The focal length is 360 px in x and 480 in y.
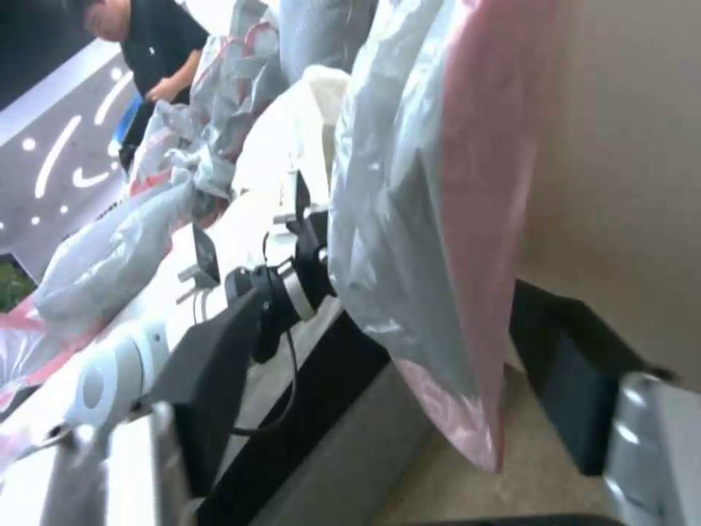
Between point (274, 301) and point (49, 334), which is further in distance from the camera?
point (49, 334)

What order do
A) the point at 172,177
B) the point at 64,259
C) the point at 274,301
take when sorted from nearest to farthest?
the point at 274,301 < the point at 64,259 < the point at 172,177

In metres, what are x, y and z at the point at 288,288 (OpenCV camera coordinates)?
(-0.055, 0.016, 0.306)

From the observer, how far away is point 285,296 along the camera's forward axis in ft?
1.009

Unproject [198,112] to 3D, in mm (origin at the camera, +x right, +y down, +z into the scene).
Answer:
(-418, -309, 967)

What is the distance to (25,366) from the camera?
732 millimetres

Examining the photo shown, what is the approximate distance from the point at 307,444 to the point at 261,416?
0.112 meters

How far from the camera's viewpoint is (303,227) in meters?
0.310

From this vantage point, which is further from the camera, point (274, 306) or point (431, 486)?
point (431, 486)

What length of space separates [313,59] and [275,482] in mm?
632

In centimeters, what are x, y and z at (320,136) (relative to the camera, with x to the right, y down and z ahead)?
(-4.3, -13.2, 49.4)

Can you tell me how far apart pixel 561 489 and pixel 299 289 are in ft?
1.796

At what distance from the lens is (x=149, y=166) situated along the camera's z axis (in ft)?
3.011

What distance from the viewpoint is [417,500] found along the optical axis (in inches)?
28.92

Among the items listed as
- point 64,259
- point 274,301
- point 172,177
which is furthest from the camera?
point 172,177

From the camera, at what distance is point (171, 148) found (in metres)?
0.935

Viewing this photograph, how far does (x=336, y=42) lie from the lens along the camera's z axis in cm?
70.8

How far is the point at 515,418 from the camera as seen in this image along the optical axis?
70.8cm

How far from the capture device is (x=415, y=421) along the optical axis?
0.785m

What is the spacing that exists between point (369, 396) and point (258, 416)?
226 millimetres

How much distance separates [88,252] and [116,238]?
0.199 feet

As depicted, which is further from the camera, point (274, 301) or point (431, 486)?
point (431, 486)

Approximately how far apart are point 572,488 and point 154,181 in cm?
99.1
